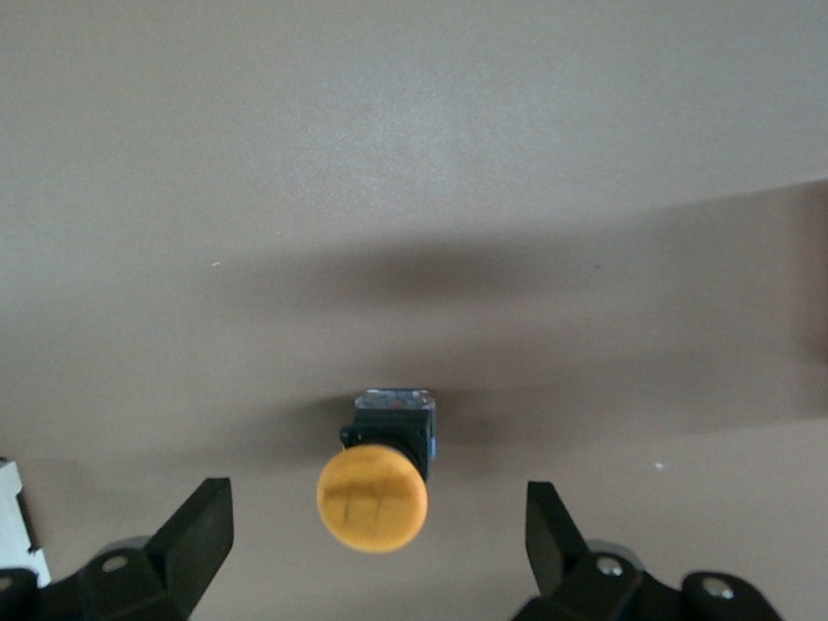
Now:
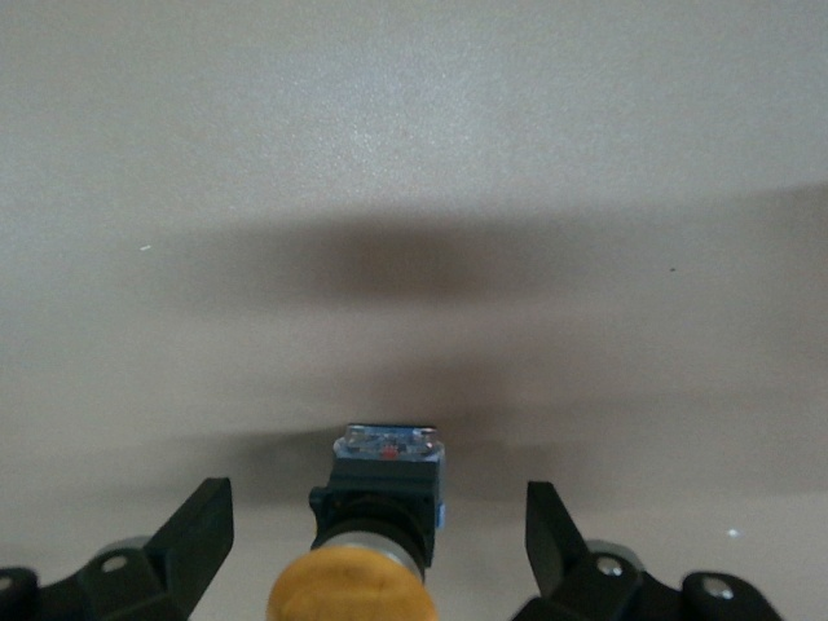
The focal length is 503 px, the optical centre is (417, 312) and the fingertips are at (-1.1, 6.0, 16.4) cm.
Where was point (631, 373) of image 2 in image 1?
[573, 346]
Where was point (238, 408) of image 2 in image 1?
[282, 381]
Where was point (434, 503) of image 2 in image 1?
[427, 436]
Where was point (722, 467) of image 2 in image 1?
[646, 415]
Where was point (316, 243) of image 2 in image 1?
[339, 257]
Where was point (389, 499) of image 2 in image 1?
[395, 431]
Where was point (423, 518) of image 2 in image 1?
[420, 444]
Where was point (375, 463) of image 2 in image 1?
[386, 411]
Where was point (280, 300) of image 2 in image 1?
[314, 301]
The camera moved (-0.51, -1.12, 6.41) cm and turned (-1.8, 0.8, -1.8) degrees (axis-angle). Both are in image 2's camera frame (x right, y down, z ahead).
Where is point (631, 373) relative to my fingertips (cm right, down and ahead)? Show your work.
Same point in image 1: (573, 346)
Lens distortion: small
With the camera's turn undone = (573, 346) rotated by (1.8, -0.8, 1.8) degrees = (564, 335)
Shift in x = 564 - 631 = -67 px
Pixels from centre = 564 - 417 = 147 px
Depth = (focal length * move right - pixels from centre * move ahead) / shift = (503 * (-0.51) - 147 * 6.41) / (-67) = (-256.53 - 942.27) / (-67) = -1198.8 / (-67) = 17.9 cm
Right of the camera = (x - centre x) * depth / focal length = (631 - 417) * 17.9 / 503 = 7.6 cm
Down from the camera = (y - centre y) * depth / focal length = (373 - 312) * 17.9 / 503 = 2.2 cm
Offset = (right, down, depth) - fingertips = (7.6, 2.2, 17.9) - (-1.1, 6.0, 16.4) = (8.7, -3.8, 1.5) cm
Between the fingers? no
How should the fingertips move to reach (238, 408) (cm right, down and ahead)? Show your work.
Same point in image 1: (282, 381)
Lens distortion: small
With the camera's turn undone = (282, 381) rotated by (1.8, -0.8, 1.8) degrees = (273, 361)
Shift in y = 361 - 408 = -47 px
Pixels from centre = 361 - 312 = 49 px
Depth = (focal length * move down - pixels from centre * move ahead) / shift = (503 * (-1.12) - 49 * 6.41) / (-47) = (-563.36 - 314.09) / (-47) = -877.45 / (-47) = 18.7 cm
Right of the camera = (x - centre x) * depth / focal length = (238 - 417) * 18.7 / 503 = -6.7 cm
Down from the camera = (y - centre y) * depth / focal length = (408 - 312) * 18.7 / 503 = 3.6 cm
Offset = (right, down, depth) - fingertips = (-6.7, 3.6, 18.7) - (-1.1, 6.0, 16.4) = (-5.6, -2.4, 2.3) cm
Between the fingers? no
